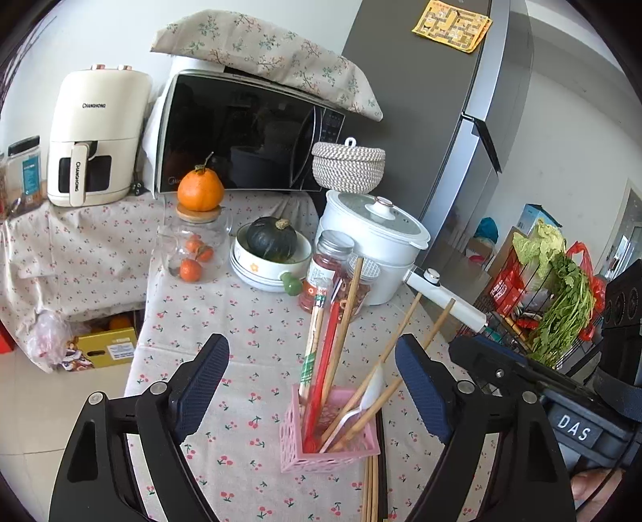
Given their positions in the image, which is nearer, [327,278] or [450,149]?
[327,278]

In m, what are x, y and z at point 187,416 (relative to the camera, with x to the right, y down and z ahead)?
(-0.043, 0.050, 0.065)

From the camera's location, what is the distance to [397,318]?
0.517 m

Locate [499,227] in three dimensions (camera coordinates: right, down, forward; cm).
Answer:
(216.1, -50.1, 223.4)

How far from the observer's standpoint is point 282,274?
42.2cm

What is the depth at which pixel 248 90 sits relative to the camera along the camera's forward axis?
0.385 m

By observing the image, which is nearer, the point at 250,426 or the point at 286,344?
the point at 250,426

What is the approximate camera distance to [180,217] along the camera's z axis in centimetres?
36.4

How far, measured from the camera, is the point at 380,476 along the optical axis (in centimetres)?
22.1

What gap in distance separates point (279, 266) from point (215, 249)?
0.152 meters

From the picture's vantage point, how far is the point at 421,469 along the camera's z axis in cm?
23.4

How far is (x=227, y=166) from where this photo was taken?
1.577 feet

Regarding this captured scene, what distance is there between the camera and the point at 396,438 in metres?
0.277

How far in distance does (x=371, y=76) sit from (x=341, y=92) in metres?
0.329

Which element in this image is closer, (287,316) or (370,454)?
(370,454)

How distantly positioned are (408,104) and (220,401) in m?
0.867

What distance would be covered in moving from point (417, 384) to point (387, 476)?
263 mm
